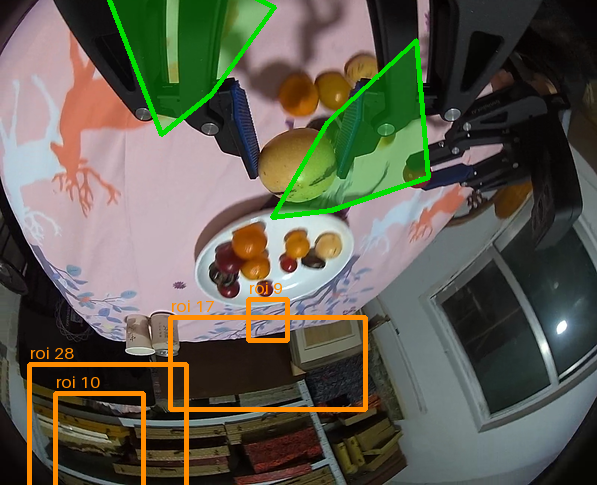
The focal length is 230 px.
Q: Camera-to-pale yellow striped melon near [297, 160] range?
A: around 10.1 cm
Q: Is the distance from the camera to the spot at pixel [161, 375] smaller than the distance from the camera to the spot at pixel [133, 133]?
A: no
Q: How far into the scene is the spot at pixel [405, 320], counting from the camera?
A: around 141.2 cm
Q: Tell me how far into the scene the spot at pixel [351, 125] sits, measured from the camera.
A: around 8.2 cm
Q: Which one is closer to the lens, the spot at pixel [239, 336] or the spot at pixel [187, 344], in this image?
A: the spot at pixel [239, 336]
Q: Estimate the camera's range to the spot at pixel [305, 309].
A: around 62.4 cm
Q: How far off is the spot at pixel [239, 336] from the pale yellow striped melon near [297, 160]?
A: around 66.5 cm
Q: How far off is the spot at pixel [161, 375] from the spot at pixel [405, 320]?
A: around 160.1 cm
